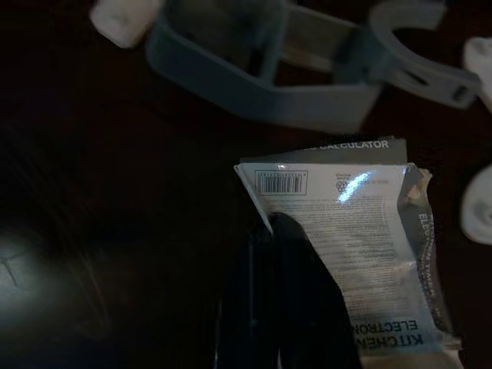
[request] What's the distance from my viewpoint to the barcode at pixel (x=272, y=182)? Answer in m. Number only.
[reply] 0.121
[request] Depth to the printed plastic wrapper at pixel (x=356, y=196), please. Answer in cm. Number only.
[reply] 12.1
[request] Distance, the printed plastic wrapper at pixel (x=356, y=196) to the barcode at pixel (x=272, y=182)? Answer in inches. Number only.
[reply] 1.3
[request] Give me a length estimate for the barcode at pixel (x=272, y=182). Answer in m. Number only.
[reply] 0.019
